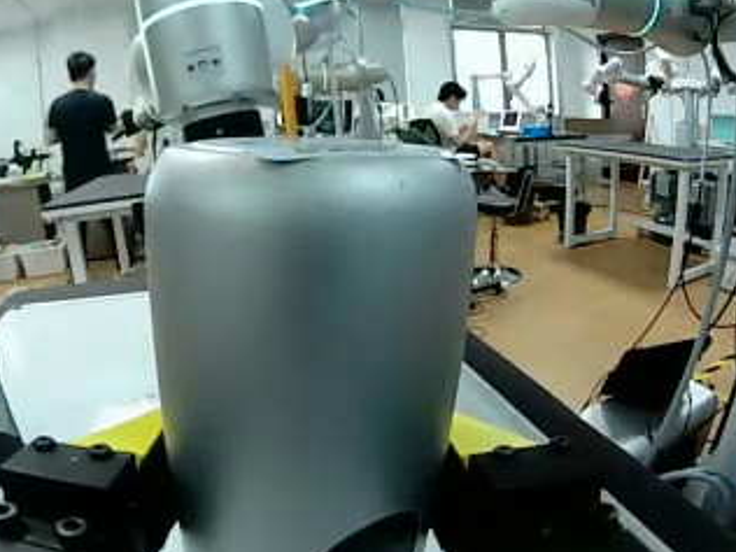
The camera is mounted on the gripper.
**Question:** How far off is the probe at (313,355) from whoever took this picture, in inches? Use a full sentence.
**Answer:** From the viewpoint of this photo, the probe at (313,355) is 2.7 inches away.

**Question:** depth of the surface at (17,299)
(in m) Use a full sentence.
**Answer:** Looking through the camera, the surface at (17,299) is about 0.698 metres away.

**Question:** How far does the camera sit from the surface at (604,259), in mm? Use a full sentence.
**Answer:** Looking through the camera, the surface at (604,259) is about 3147 millimetres away.

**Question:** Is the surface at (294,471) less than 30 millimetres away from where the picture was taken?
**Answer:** no

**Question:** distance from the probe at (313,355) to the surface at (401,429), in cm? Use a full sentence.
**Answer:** In the real scene, the probe at (313,355) and the surface at (401,429) are separated by 2.1 centimetres, point to point.

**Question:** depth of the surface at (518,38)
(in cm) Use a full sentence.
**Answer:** In this image, the depth of the surface at (518,38) is roughly 503.2 centimetres.

